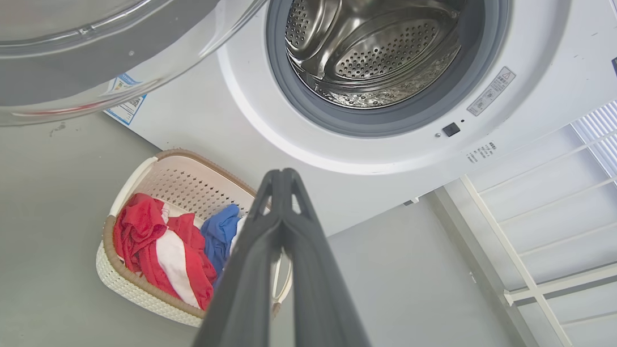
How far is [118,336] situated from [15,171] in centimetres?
30.8

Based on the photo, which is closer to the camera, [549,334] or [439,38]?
[439,38]

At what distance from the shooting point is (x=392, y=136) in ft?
1.721

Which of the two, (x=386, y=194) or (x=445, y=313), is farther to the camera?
(x=445, y=313)

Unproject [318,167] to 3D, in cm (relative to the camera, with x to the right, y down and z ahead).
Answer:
(1.9, -1.2, 56.5)

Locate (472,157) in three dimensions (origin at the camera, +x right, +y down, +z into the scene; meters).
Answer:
(0.293, -0.028, 0.512)

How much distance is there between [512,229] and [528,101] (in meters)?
1.678

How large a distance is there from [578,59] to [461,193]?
1677 millimetres

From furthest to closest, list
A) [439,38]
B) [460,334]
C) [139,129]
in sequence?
1. [460,334]
2. [439,38]
3. [139,129]

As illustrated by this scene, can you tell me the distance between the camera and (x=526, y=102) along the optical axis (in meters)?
0.431

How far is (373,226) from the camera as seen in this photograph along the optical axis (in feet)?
3.713

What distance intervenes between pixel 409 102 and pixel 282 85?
0.747 feet

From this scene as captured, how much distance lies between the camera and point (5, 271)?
34.6cm

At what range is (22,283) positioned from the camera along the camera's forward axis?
13.95 inches

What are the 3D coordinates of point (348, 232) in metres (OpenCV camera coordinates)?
(0.135, 0.204, 0.992)

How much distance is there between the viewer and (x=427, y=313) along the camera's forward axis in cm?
109.6

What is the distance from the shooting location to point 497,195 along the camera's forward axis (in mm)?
1788

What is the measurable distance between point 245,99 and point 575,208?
194.5cm

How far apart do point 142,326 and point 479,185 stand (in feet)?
6.434

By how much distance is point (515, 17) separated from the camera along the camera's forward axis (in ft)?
1.206

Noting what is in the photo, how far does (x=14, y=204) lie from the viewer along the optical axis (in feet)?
1.264

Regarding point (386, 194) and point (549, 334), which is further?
point (549, 334)

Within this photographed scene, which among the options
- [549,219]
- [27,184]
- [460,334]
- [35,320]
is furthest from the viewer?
[549,219]
